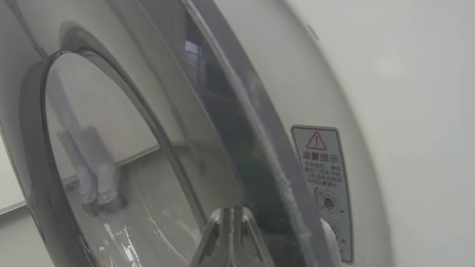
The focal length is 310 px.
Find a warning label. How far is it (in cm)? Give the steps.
Location: (326, 190)
Edges: (312, 126), (354, 256)
Size in pixels = sqrt((354 - 312)^2 + (256 - 126)^2) = 137 px
Physical size ≈ 7.6 cm
Depth = focal length * physical size / size in pixels = 310 * 7.6 / 137 = 17.2 cm
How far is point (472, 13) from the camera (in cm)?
10.6
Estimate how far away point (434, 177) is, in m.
0.129
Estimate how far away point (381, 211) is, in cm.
15.3
